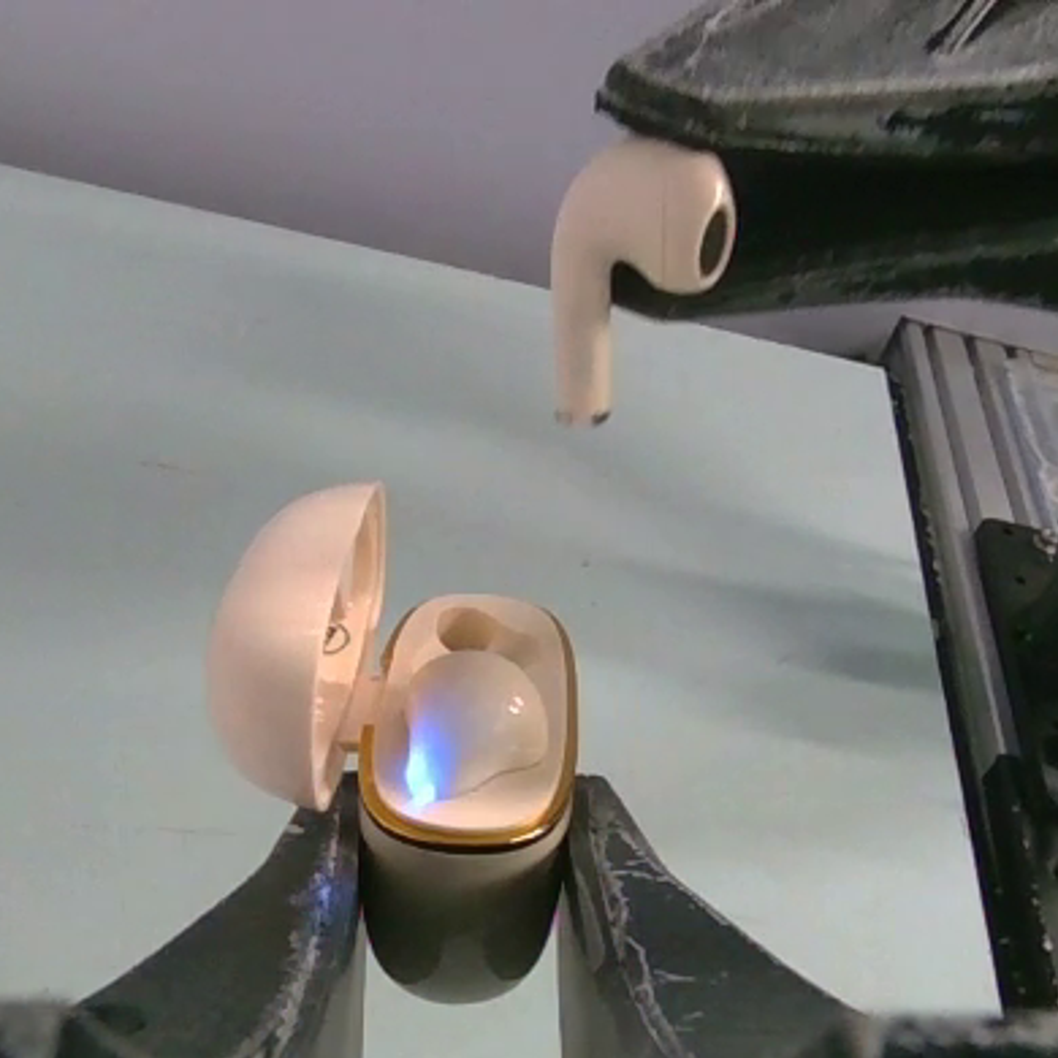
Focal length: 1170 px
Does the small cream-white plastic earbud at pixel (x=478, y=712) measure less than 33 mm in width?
yes
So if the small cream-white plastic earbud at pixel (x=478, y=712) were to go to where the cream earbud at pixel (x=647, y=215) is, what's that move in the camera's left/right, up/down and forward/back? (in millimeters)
right: 17; up: 51; back: 1
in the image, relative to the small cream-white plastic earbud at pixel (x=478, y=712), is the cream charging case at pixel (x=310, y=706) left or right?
left
